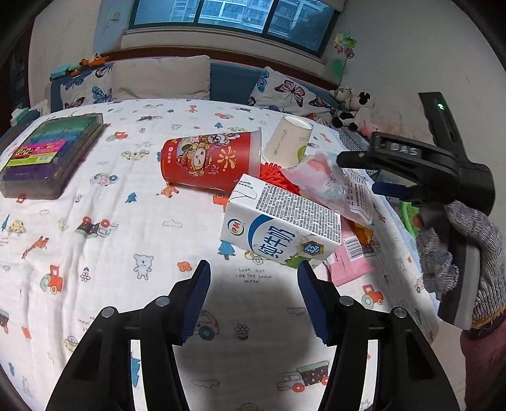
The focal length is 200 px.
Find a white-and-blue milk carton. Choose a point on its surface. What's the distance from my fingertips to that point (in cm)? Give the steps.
Where the fingertips would meet: pixel (252, 266), depth ≈ 13.1 cm
White-and-blue milk carton: pixel (280, 229), depth ≈ 16.6 cm
Forward = object depth - fingertip depth = 16.6 - 13.1 = 3.5 cm
Right of the fingertips ≈ 2.4 cm
Down from the fingertips ≈ -2.2 cm
Straight-line distance = √(forward² + right² + down²) = √(3.5² + 2.4² + (-2.2)²) = 4.8 cm
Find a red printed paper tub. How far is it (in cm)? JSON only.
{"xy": [210, 163], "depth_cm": 19.9}
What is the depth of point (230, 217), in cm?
17.7
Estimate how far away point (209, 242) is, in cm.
20.0
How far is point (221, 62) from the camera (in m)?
0.98
